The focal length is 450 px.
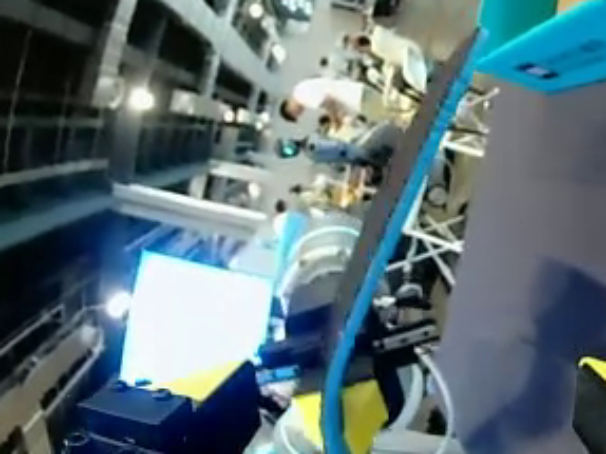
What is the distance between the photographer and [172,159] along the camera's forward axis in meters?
7.921

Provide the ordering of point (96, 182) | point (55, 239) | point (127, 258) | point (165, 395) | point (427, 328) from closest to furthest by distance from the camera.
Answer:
point (165, 395) → point (427, 328) → point (55, 239) → point (96, 182) → point (127, 258)

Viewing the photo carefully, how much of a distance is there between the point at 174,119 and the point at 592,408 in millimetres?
8241

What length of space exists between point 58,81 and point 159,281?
16.031 feet

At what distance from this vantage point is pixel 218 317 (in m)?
1.929

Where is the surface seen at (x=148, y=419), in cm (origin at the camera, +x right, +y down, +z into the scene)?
(-3.2, 3.6, 7.7)

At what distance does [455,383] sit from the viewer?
0.805 meters

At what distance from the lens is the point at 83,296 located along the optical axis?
6.745 metres

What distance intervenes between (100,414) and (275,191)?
7.208m

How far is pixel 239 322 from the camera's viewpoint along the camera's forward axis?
192.6cm

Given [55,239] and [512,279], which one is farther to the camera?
[55,239]

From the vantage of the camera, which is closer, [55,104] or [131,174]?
[55,104]

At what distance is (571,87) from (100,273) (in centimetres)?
785.7

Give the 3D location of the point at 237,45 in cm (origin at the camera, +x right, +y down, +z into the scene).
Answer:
(-134.5, -328.8, 772.9)

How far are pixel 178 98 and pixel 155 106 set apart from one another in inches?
18.60

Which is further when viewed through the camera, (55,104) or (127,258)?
(127,258)

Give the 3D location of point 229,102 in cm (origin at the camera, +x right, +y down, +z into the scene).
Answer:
(-143.3, -224.3, 793.9)

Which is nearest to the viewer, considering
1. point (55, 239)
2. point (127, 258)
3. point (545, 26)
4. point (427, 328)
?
point (427, 328)

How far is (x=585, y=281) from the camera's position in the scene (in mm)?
448

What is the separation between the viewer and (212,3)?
24.636 ft

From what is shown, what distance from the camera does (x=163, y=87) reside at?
7.352 meters

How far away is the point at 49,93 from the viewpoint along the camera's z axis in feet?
17.108

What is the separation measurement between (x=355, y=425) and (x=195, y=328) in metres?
1.822
